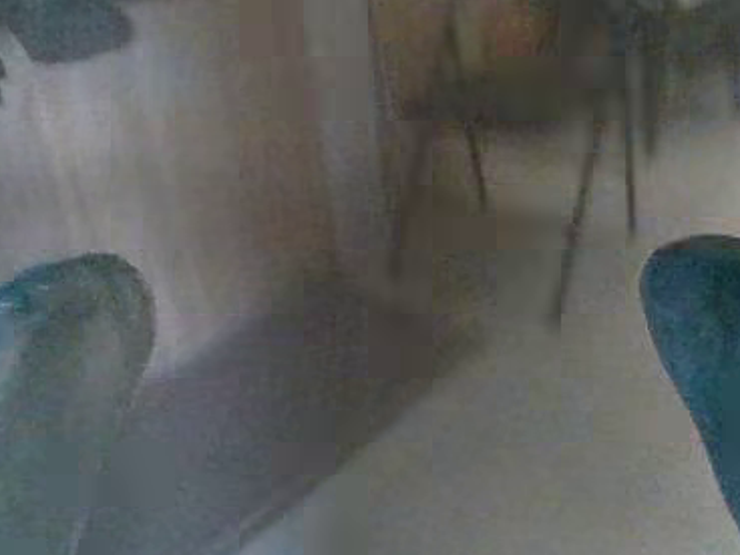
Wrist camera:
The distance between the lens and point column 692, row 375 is 9.2 centimetres.
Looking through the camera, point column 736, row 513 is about 8.6 centimetres away.
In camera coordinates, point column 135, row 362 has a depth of 9.0 centimetres.
